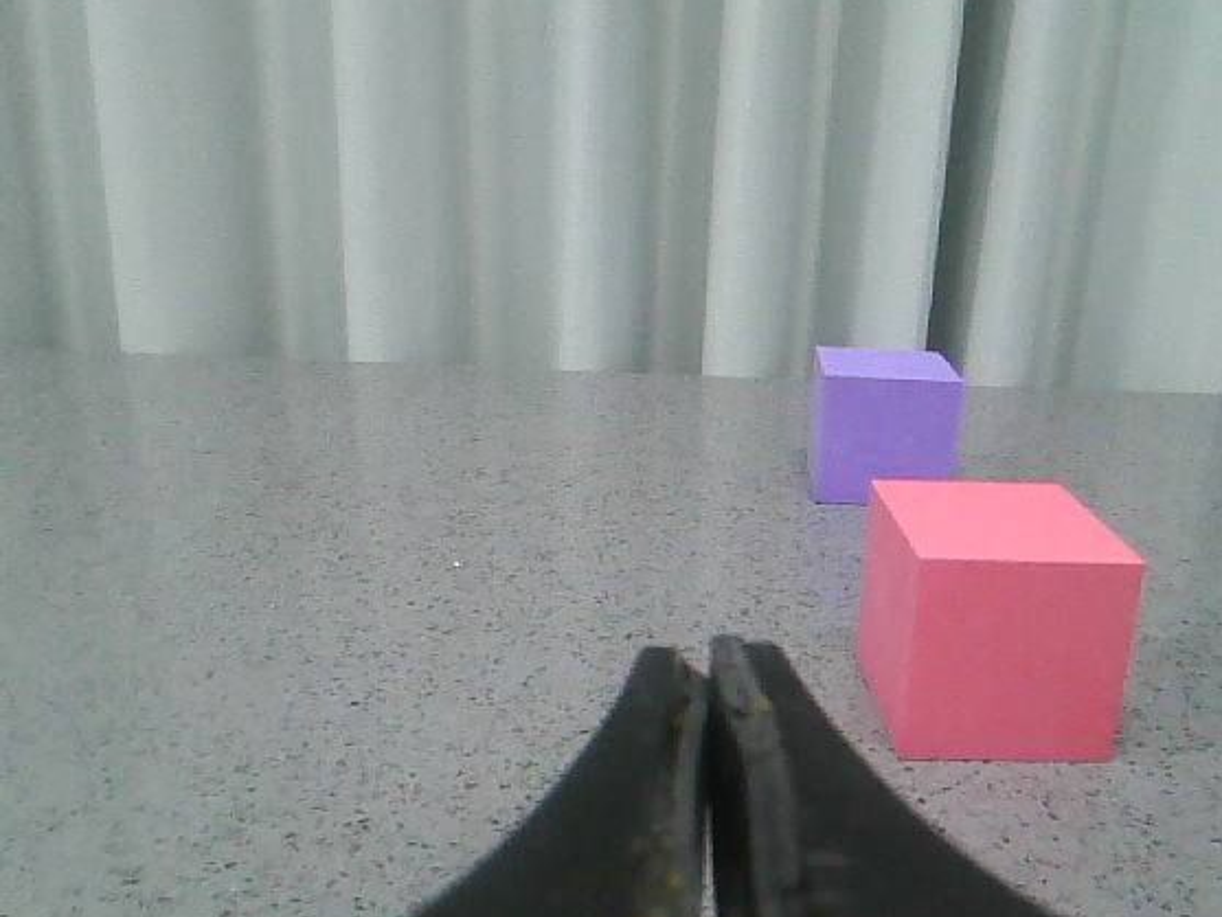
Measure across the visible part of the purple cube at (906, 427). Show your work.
Physical size ≈ 6.5 cm
Edge pixels: (813, 424), (960, 429)
Size in pixels = √((960 − 813)² + (429 − 424)²) = 147 px
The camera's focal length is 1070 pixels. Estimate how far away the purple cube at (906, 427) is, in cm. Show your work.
Distance from the camera = focal length × physical size / size in pixels = 1070 × 6.5 / 147 = 47.3 cm
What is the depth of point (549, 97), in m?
0.668
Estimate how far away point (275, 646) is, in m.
0.344
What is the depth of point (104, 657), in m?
0.334
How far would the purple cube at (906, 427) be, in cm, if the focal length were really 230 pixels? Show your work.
Distance from the camera = focal length × physical size / size in pixels = 230 × 6.5 / 147 = 10.2 cm
